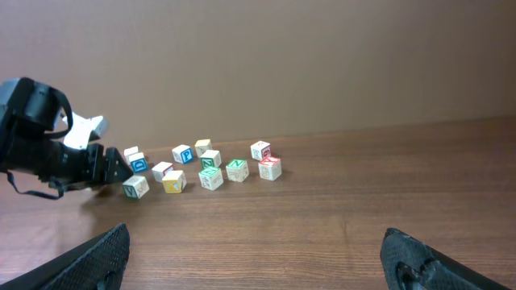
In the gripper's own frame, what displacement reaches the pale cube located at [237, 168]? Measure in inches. left by 1.4 / down by 6.4 / forward by 13.2
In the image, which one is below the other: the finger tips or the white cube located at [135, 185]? the finger tips
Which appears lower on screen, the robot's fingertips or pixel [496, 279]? pixel [496, 279]
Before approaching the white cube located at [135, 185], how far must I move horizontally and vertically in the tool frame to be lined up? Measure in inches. left by 8.5 / down by 7.4
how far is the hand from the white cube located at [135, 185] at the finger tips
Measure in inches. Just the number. 16.9
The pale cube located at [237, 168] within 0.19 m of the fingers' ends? no
